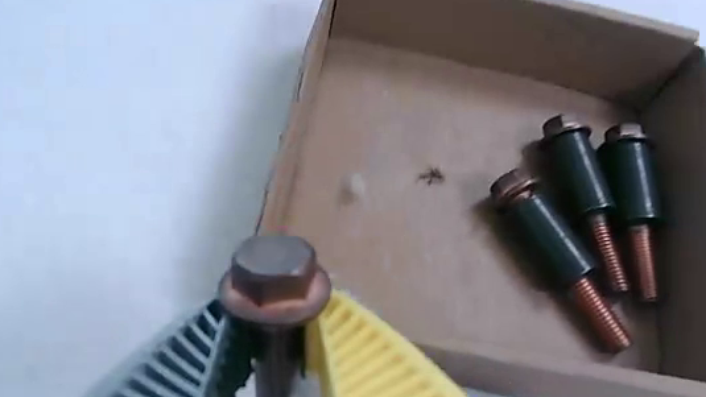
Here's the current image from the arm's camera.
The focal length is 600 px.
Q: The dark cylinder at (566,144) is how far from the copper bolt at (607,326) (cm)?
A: ~8.1cm
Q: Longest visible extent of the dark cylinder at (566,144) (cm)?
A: ~4.7cm
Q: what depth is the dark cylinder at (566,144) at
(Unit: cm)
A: ~27.0cm
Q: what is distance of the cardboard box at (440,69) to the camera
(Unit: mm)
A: ~302mm
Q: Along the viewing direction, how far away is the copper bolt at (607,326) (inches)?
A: ~9.5in
